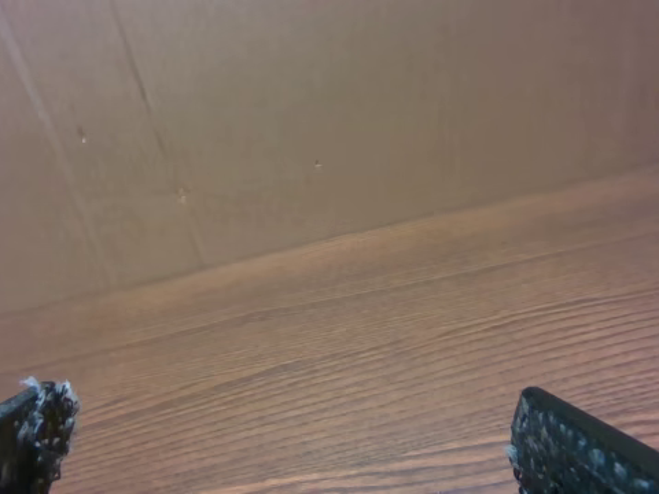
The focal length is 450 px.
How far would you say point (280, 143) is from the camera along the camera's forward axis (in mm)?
583

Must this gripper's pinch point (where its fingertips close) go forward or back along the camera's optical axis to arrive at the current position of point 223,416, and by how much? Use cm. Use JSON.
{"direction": "forward", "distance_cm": 26.9}

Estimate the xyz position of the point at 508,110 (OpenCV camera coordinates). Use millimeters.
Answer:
(231, -177, 591)

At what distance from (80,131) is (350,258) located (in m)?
0.39

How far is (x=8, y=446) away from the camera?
68 mm

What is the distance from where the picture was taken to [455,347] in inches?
15.13

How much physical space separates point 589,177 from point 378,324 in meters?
0.41

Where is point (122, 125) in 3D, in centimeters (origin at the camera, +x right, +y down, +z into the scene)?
(-26.8, -15.8, 55.7)

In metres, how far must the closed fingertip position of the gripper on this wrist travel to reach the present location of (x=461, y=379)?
0.29

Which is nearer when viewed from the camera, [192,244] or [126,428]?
[126,428]

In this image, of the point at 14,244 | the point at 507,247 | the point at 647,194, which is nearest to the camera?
the point at 507,247

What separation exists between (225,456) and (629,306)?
13.69 inches

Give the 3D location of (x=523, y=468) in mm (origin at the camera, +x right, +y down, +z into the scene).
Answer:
(40, 45, 94)

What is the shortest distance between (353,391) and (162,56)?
0.45 meters

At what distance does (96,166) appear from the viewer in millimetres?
574

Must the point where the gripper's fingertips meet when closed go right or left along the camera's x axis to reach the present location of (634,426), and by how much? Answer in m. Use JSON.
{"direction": "right", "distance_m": 0.195}

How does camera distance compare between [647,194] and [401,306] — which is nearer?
[401,306]

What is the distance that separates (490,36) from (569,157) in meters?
0.20

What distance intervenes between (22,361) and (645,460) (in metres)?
0.62

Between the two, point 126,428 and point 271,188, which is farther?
point 271,188

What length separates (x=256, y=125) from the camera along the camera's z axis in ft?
1.88

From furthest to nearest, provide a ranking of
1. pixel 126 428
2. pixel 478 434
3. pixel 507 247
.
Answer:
pixel 507 247 → pixel 126 428 → pixel 478 434

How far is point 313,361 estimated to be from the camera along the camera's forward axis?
0.40 m

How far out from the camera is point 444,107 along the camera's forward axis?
582 millimetres

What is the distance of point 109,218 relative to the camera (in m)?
0.60

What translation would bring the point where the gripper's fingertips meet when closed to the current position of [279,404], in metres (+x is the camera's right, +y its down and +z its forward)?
(-0.035, 0.095, 0.269)

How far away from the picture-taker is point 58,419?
0.271 ft
